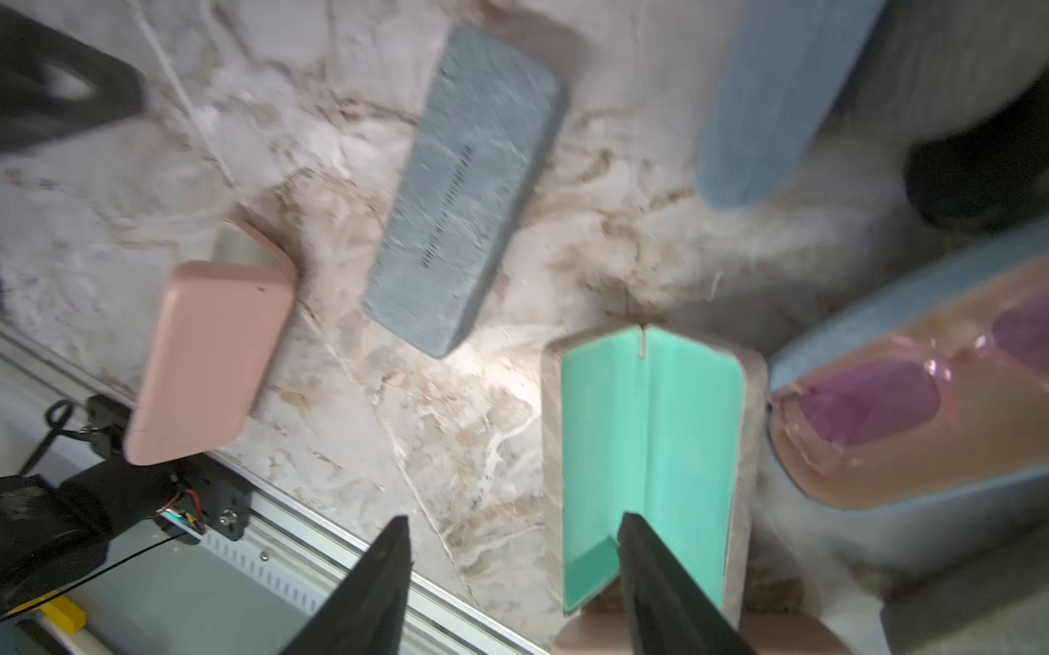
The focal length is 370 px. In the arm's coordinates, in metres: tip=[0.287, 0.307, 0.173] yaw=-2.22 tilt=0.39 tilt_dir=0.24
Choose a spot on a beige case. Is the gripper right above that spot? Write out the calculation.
Beige case: pixel (227, 303)
Spot straight below the gripper: (580, 387)
Offset right in the image ≈ -0.217 m
Offset up in the image ≈ 0.031 m
Image right, in the arm's axes = (cos(yaw), sin(yaw)) = (cos(-2.22), sin(-2.22)) = (-0.605, -0.797)
Image up, in the arm's axes = (-sin(yaw), cos(yaw)) = (0.797, -0.605)
Move = offset right * image right + offset up * image up = -0.217 * (-0.605, -0.797) + 0.031 * (0.797, -0.605) = (0.156, 0.154) m
Goal = tip + move = (0.287, 0.307) + (0.156, 0.154) = (0.443, 0.461) m
Length of the move = sqrt(0.156^2 + 0.154^2) = 0.219 m
Lined up (within 0.02 m)? 0.219 >= 0.02, so no
